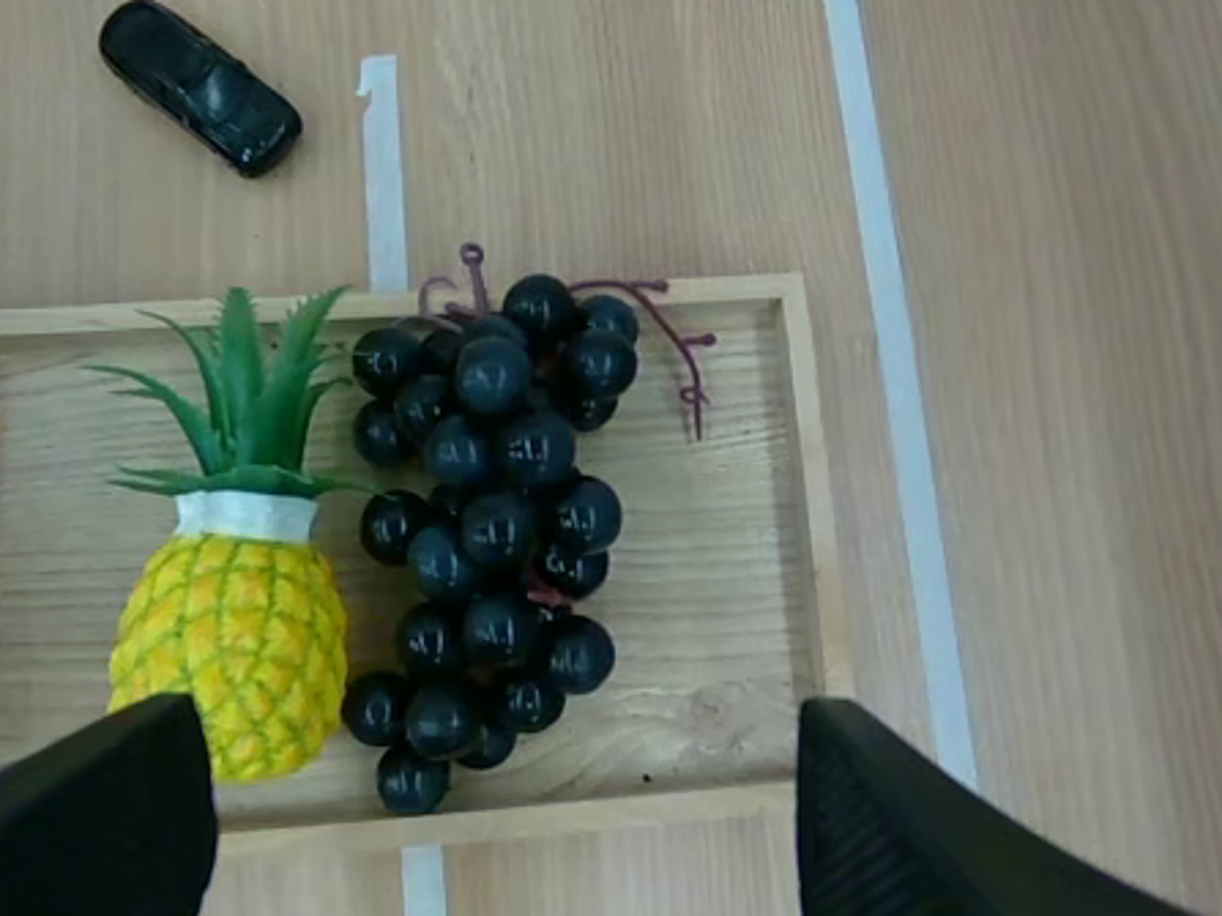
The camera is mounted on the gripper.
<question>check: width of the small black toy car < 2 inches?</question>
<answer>yes</answer>
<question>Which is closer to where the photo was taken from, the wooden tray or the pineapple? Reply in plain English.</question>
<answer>That would be the pineapple.</answer>
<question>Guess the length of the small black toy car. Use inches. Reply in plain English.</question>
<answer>Around 2.7 inches long.</answer>
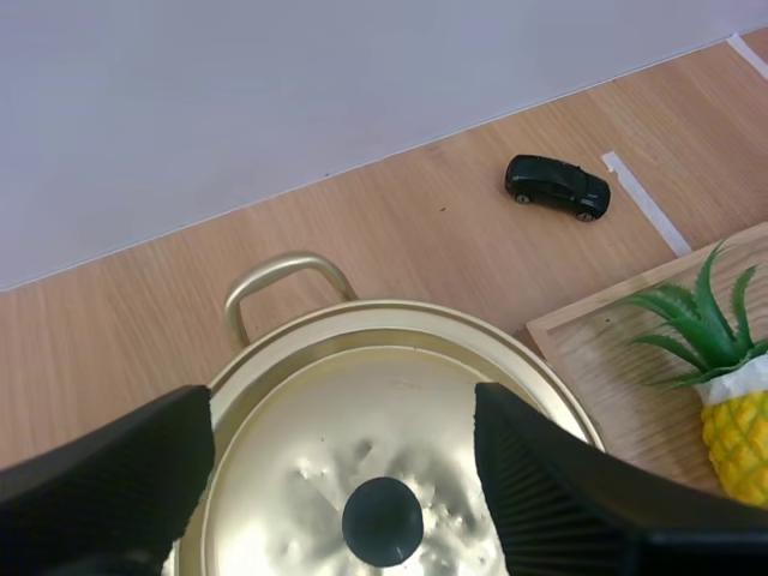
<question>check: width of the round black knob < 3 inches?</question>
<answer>yes</answer>
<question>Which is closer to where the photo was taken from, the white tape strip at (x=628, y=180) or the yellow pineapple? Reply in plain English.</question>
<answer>That would be the yellow pineapple.</answer>
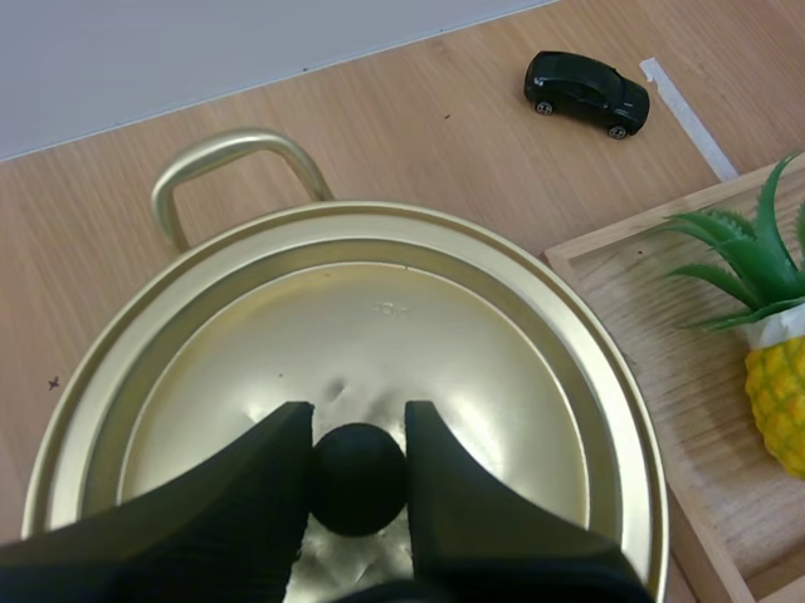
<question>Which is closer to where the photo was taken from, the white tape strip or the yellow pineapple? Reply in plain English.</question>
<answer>That would be the yellow pineapple.</answer>
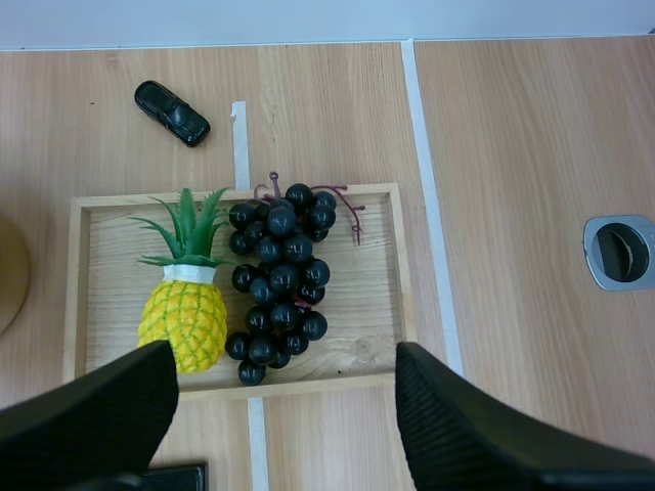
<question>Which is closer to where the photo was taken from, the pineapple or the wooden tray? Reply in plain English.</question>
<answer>That would be the pineapple.</answer>
